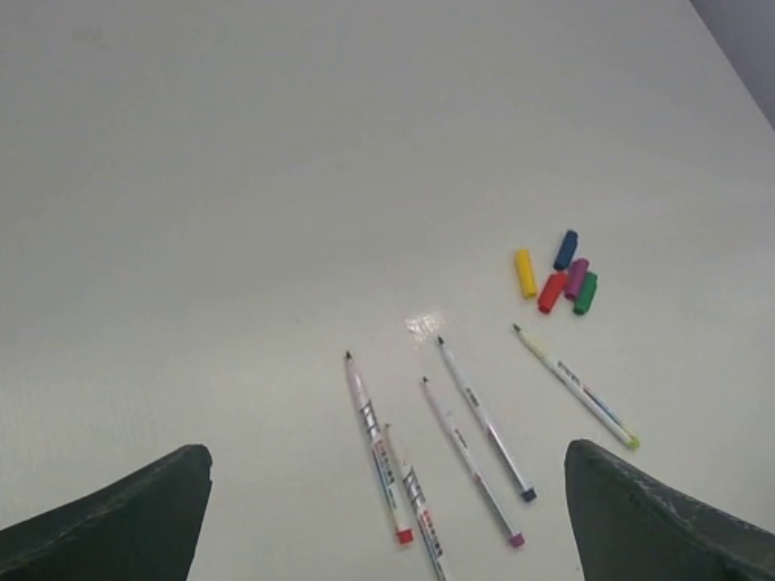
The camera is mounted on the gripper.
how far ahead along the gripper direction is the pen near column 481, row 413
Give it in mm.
176 mm

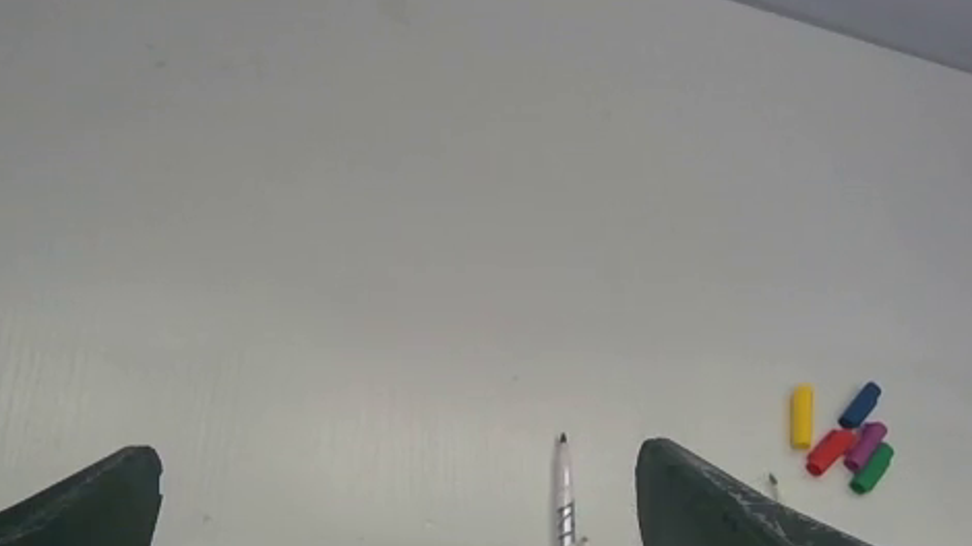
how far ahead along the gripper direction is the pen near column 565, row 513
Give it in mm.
134 mm

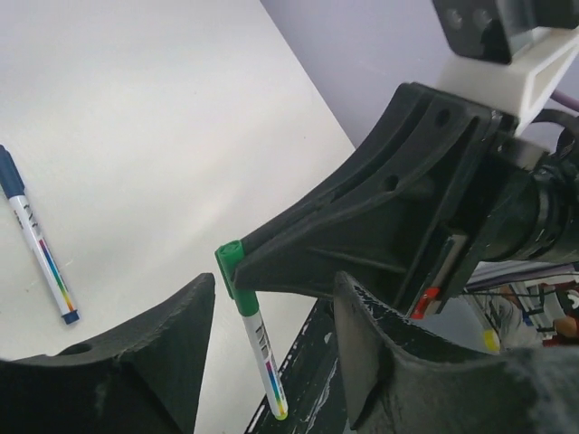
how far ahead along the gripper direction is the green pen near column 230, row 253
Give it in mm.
15 mm

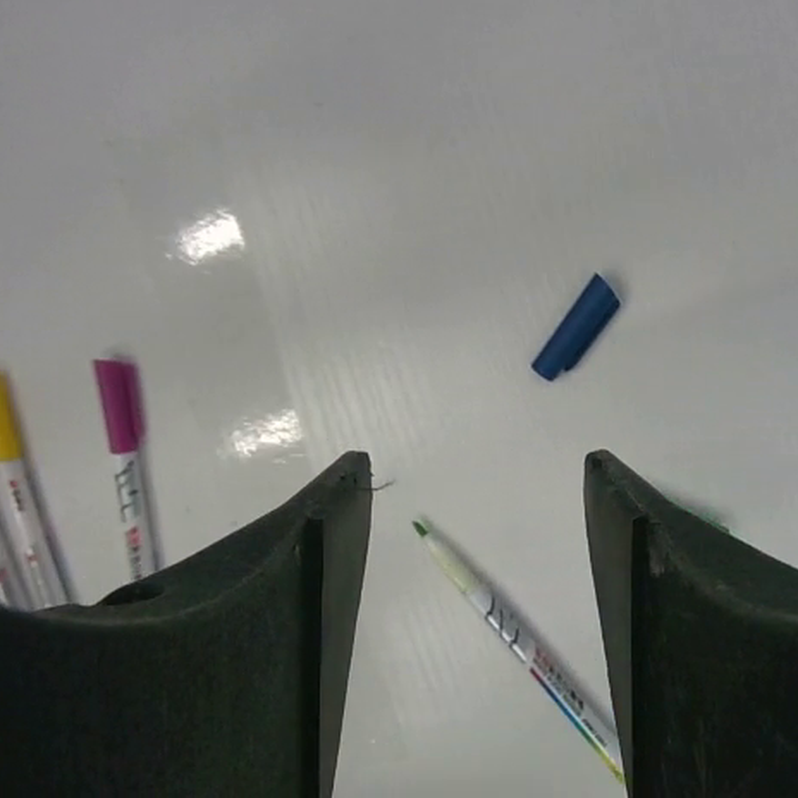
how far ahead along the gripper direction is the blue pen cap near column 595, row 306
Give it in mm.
95 mm

